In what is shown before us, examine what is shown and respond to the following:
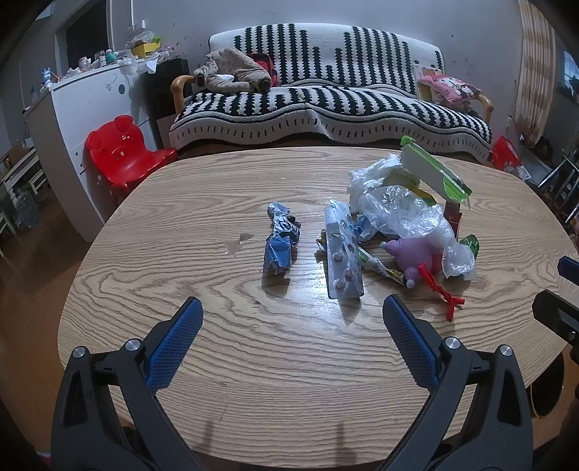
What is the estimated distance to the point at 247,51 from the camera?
996 mm

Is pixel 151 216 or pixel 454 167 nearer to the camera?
pixel 151 216

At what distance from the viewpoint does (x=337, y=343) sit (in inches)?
7.20

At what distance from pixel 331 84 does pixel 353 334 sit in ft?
4.385

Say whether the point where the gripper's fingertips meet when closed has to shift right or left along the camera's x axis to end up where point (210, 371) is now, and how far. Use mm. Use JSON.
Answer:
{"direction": "left", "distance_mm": 72}

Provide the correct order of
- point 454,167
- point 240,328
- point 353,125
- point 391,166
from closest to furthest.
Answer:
point 240,328, point 391,166, point 454,167, point 353,125

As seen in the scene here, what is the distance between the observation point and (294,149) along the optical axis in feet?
1.547

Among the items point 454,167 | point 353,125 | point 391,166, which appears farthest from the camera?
point 353,125

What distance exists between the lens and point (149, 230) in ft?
0.995

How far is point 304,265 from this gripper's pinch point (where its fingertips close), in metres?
0.120

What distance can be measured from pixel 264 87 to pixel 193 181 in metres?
0.736

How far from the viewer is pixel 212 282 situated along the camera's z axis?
236 mm

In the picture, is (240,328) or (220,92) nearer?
(240,328)

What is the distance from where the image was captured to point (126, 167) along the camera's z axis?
819 mm

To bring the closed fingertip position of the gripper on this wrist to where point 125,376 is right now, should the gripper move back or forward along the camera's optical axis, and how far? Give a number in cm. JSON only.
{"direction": "back", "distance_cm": 8.4}

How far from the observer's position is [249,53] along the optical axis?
1.002m

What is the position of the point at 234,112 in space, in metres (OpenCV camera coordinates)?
(-0.227, -0.502, 0.793)

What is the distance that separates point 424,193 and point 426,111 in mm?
840

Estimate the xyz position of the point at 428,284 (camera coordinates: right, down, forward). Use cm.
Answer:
(14.4, 5.2, 19.5)

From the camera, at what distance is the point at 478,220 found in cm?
28.8

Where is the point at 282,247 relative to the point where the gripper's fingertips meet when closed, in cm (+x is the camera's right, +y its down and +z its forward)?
(-0.8, -2.2, 9.1)

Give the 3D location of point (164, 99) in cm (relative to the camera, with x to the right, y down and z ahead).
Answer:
(-82.4, -88.8, 109.3)

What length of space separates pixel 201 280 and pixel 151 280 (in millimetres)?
73

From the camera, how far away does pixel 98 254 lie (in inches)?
10.64

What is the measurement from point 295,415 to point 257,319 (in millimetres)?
99

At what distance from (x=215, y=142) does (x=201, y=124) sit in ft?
0.345
